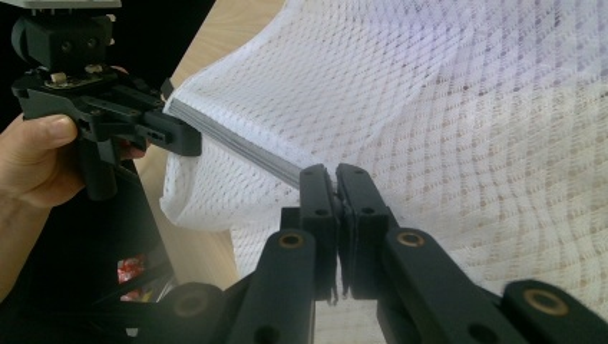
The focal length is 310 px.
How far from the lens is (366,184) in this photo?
0.291 ft

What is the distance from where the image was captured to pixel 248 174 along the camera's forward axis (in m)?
0.17

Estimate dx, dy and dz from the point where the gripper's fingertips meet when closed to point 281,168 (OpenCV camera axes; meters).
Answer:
(-0.018, -0.010, 0.021)

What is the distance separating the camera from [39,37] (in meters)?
0.17

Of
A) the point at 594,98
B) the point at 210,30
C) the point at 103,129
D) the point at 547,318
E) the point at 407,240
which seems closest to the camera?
the point at 547,318

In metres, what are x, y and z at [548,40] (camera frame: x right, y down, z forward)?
(0.095, -0.051, 0.119)

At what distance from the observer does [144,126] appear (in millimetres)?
179

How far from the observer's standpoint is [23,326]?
0.35 m

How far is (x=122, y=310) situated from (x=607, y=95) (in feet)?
5.22

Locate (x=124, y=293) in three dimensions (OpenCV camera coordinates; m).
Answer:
(-0.775, 0.522, 1.341)

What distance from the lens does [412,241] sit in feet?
0.23

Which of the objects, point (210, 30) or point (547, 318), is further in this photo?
point (210, 30)

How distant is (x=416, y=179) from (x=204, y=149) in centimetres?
11.8

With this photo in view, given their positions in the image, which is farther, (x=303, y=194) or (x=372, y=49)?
(x=372, y=49)

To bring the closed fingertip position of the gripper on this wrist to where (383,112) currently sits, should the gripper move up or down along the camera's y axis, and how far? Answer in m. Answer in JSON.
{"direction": "up", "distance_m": 0.040}

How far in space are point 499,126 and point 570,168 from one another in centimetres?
2.9

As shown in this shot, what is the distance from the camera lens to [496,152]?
0.415 ft

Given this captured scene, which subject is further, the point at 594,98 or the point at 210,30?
the point at 210,30

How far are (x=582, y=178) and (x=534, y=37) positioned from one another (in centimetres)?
5.8

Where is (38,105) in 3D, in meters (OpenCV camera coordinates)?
(-0.150, -0.038, 0.175)

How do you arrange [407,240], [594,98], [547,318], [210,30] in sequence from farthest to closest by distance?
1. [210,30]
2. [594,98]
3. [407,240]
4. [547,318]

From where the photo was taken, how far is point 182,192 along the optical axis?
18.7cm

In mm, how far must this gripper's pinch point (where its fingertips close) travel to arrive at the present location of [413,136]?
63

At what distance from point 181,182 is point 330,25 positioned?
0.14 m

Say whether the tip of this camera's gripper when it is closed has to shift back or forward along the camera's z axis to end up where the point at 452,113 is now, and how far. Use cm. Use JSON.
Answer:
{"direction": "forward", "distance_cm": 3.0}

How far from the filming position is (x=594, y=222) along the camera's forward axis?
101 mm

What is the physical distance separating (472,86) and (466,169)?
39 mm
